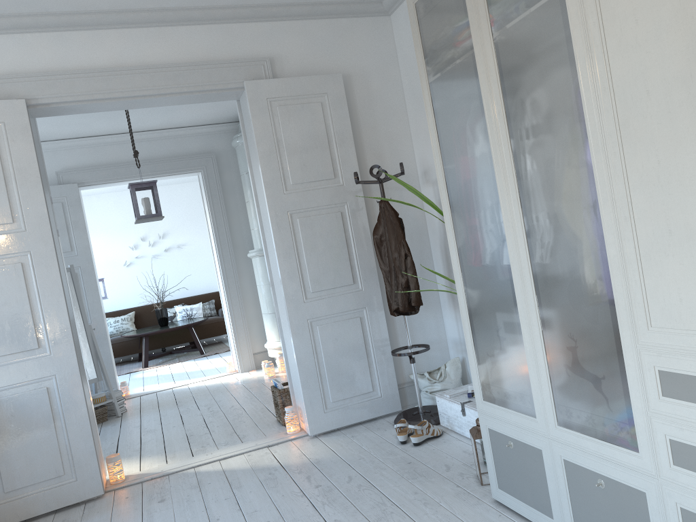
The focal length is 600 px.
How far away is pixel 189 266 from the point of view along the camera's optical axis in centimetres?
1058

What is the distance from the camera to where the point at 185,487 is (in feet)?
11.3

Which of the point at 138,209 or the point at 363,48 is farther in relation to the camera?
the point at 138,209

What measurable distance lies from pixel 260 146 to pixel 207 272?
7.14m

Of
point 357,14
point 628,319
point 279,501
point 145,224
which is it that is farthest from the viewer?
point 145,224

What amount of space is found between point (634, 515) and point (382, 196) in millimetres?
2467

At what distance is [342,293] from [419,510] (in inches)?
66.3

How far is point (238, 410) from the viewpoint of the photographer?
5.07 m

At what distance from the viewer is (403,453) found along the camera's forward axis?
3368 millimetres

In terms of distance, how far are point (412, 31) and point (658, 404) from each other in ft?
5.64

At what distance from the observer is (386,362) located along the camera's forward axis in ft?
13.5

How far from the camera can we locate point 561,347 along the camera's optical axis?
13.3ft

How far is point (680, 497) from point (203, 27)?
360 centimetres

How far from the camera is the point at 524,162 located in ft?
14.1

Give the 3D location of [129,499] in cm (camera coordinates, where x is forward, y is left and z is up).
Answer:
(343, 124, -129)

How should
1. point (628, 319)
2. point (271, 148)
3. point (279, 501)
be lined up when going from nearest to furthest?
point (628, 319) < point (279, 501) < point (271, 148)

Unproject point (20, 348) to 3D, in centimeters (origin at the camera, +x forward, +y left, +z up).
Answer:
(337, 183, -43)

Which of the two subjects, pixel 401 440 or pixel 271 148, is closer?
pixel 401 440

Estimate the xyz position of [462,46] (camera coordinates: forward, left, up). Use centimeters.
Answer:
(488, -93, 182)

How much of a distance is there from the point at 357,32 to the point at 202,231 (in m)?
7.07

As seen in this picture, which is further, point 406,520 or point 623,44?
point 406,520

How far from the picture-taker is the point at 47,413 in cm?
341

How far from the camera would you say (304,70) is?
4058mm
